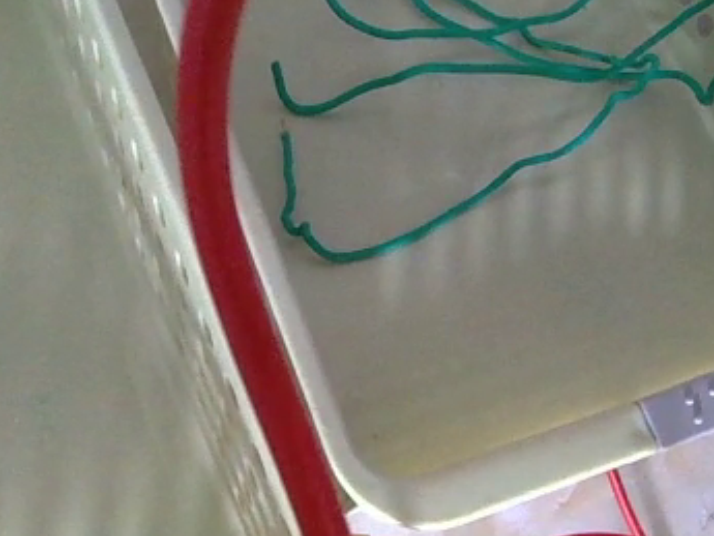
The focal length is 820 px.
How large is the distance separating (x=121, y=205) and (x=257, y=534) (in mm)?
108

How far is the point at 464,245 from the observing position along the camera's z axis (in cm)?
26.7

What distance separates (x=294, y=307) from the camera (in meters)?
0.16

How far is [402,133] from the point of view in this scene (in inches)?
11.08

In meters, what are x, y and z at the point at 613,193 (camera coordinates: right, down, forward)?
(0.091, -0.026, 0.287)

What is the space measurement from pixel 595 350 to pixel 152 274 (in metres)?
0.14

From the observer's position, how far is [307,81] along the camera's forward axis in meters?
0.28

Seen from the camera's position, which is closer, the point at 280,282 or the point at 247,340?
the point at 247,340

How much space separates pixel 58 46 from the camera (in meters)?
0.27

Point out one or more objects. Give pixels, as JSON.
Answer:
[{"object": "red cable", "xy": [214, 133]}, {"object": "green cable", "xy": [514, 34]}]

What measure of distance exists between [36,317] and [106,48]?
85 millimetres

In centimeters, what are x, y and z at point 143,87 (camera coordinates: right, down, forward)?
(-4.6, -3.9, 17.8)

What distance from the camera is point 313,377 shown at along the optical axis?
15.6cm

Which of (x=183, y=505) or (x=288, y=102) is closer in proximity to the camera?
(x=183, y=505)

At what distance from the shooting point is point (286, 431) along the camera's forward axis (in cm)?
5.3

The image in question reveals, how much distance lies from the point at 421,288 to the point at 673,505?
102 millimetres

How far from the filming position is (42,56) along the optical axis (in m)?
0.27

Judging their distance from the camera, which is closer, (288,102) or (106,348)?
(106,348)
